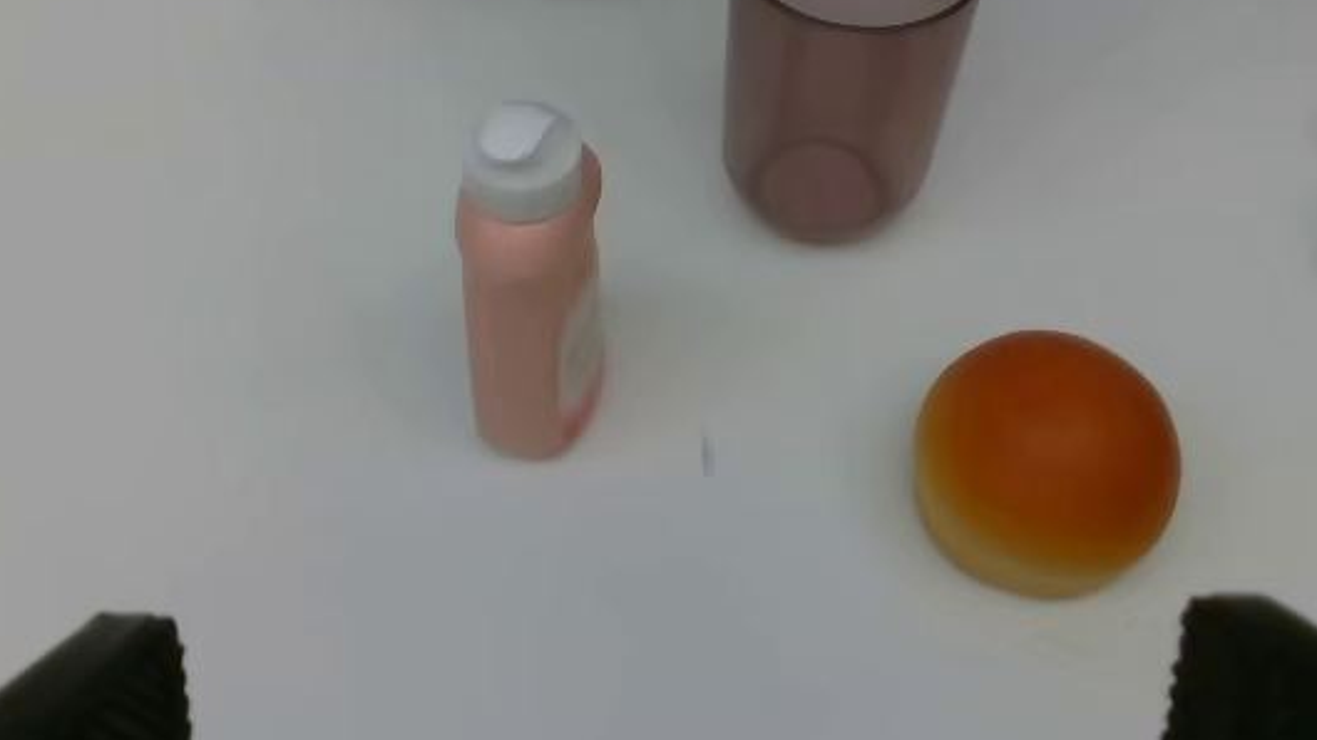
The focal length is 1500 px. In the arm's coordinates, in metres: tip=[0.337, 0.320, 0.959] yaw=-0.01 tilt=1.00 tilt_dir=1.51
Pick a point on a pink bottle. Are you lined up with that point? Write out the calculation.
Pink bottle: at (533, 289)
Going straight down, the gripper lands: below the picture
Error right in the picture ≈ -0.011 m
Error up in the picture ≈ 0.153 m
Picture right, in the arm's axes = (cos(yaw), sin(yaw)) = (cos(-0.01), sin(-0.01)) = (1.000, -0.010)
Picture up, in the arm's axes = (-sin(yaw), cos(yaw)) = (0.010, 1.000)
Move = error right * picture right + error up * picture up = -0.011 * (1.000, -0.010) + 0.153 * (0.010, 1.000) = (-0.009, 0.153) m
Goal = tip + move = (0.337, 0.320) + (-0.009, 0.153) = (0.328, 0.473) m
Length of the move = sqrt((-0.009)^2 + 0.153^2) = 0.153 m
Lined up (within 0.02 m)? 0.153 >= 0.02, so no
